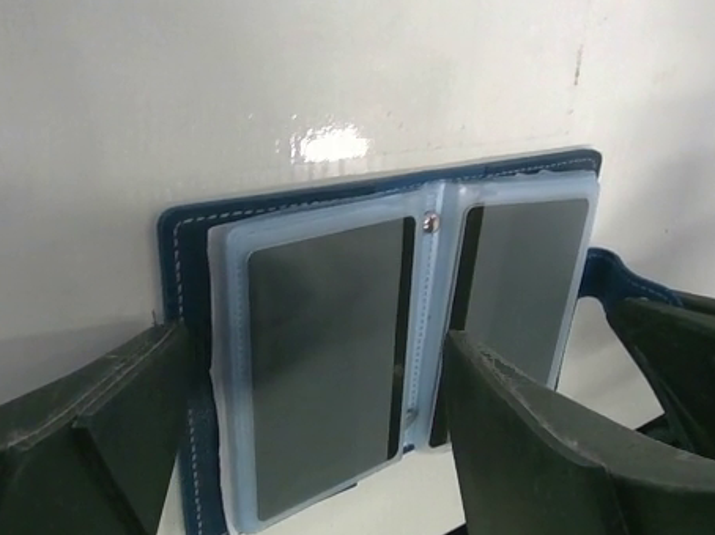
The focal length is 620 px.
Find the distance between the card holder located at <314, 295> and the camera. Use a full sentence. The card holder located at <314, 295> has a depth from the camera of 16.3 cm.
